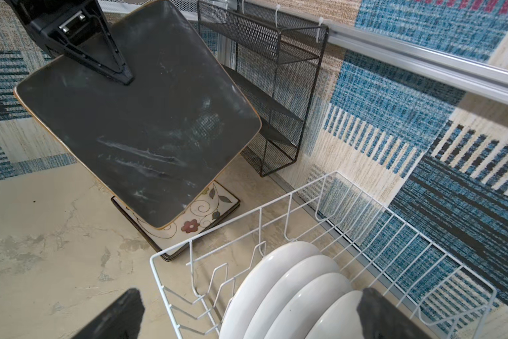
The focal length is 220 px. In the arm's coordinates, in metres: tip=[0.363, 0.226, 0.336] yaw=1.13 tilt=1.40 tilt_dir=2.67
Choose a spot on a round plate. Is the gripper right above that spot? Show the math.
Round plate: at (277, 263)
Going straight down, the gripper lands: below the image
Gap right in the image ≈ 0.057 m
Gap up in the image ≈ 0.111 m
Image right, in the arm's axes = (cos(yaw), sin(yaw)) = (cos(1.13), sin(1.13)) = (0.427, 0.904)
Image up, in the arm's axes = (-sin(yaw), cos(yaw)) = (-0.904, 0.427)
Move = gap right · image right + gap up · image up = 0.057 · (0.427, 0.904) + 0.111 · (-0.904, 0.427) = (-0.076, 0.099) m
Goal = tip + move = (0.363, 0.226) + (-0.076, 0.099) = (0.287, 0.325) m
Distance to move = √((-0.076)² + 0.099²) = 0.125 m
Lined up (within 0.02 m)? 0.125 ≥ 0.02, so no
